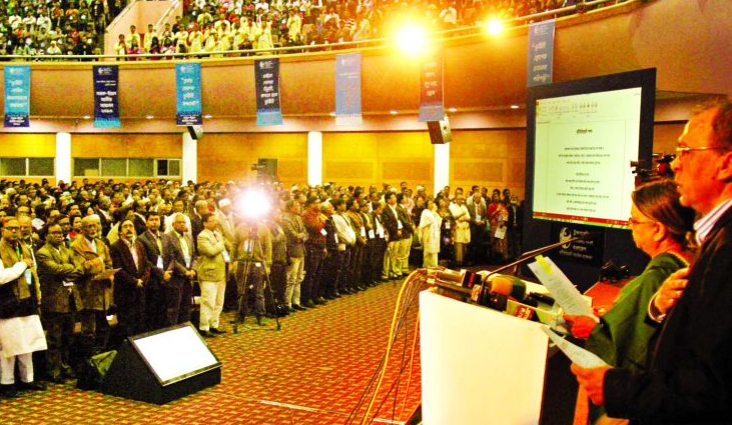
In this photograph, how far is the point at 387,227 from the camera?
13098mm

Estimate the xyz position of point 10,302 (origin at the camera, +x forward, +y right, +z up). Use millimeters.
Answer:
(6032, -3226, -819)

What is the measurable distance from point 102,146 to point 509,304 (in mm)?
23555

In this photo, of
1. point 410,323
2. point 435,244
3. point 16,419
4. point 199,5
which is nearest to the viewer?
point 16,419

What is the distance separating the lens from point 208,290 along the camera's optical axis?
8.37 m

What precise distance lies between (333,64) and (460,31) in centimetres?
341

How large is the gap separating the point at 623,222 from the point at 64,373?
5544mm

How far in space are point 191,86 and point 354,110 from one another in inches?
178

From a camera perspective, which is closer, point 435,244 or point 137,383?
point 137,383

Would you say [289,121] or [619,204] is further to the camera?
[289,121]

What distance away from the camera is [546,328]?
1684mm

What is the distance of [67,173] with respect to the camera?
21.1 m

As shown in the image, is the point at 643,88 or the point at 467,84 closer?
the point at 643,88

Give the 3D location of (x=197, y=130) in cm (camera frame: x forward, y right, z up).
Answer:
(1768, -443, 216)

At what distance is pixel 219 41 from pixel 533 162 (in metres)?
15.0

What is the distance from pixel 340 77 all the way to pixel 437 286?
1379cm

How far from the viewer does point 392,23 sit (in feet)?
54.6

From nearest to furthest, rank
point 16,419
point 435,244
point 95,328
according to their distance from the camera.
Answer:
point 16,419
point 95,328
point 435,244

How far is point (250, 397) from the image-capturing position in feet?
20.9

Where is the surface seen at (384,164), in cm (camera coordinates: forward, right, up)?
(2200, 57, 156)

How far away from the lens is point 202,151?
23617 millimetres

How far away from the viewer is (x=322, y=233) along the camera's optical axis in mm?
10754

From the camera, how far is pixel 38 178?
920 inches
